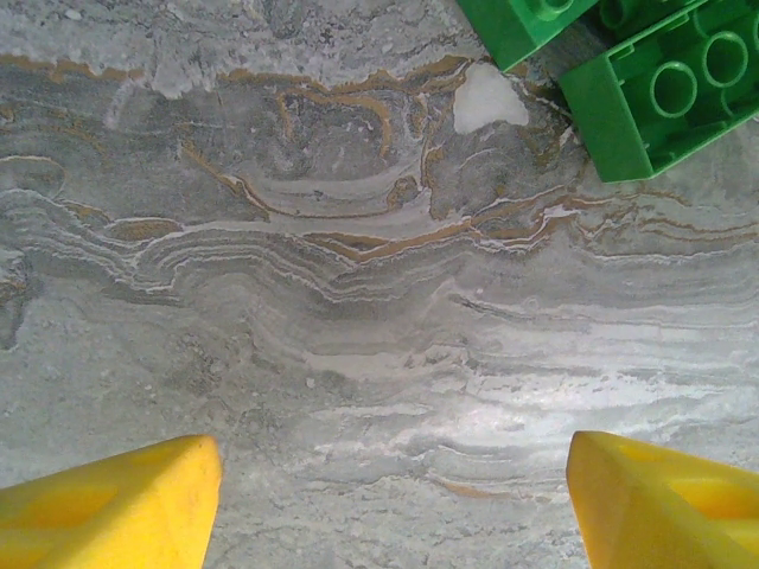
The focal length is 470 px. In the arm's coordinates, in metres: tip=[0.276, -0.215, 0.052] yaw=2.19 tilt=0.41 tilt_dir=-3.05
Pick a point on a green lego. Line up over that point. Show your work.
Green lego: at (676, 85)
Spot straight below the gripper: (363, 397)
Gap right in the image ≈ 0.076 m
Gap up in the image ≈ 0.081 m
Image right, in the arm's axes = (cos(yaw), sin(yaw)) = (cos(2.19), sin(2.19)) = (-0.580, 0.814)
Image up, in the arm's axes = (-sin(yaw), cos(yaw)) = (-0.814, -0.580)
Move = gap right × image right + gap up × image up = 0.076 × (-0.580, 0.814) + 0.081 × (-0.814, -0.580) = (-0.110, 0.015) m
New position = tip + move = (0.276, -0.215) + (-0.110, 0.015) = (0.166, -0.200) m
Length of the move = √((-0.110)² + 0.015²) = 0.111 m
Lined up before the move (within 0.02 m)? 0.111 ≥ 0.02, so no
